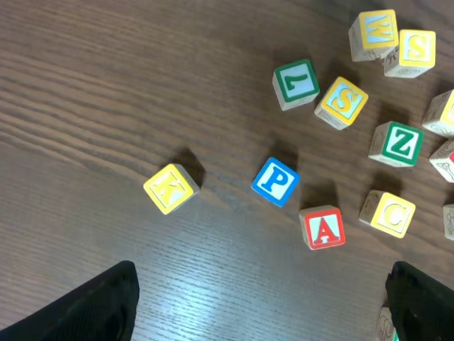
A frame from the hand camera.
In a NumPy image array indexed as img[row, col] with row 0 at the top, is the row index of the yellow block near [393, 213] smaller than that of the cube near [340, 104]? No
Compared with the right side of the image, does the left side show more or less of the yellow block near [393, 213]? Less
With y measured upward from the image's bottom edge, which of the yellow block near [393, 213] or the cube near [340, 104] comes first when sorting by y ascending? The yellow block
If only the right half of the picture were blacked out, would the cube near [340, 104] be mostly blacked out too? Yes
